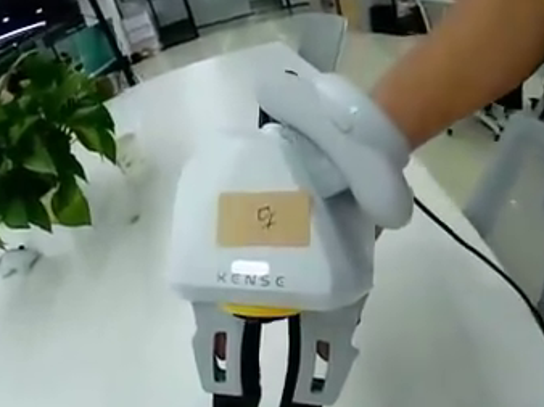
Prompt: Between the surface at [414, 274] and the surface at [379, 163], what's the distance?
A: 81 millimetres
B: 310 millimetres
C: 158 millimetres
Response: B

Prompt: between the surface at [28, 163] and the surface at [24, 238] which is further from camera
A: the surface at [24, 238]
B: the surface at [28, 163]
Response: A

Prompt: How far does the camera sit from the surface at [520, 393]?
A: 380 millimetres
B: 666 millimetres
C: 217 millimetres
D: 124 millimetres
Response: C

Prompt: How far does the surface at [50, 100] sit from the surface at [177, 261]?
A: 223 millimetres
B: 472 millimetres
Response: B

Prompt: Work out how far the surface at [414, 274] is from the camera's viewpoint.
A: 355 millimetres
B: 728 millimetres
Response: A

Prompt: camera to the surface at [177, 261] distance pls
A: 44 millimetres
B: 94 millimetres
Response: B

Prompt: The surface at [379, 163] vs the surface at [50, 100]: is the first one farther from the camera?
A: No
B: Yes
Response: A

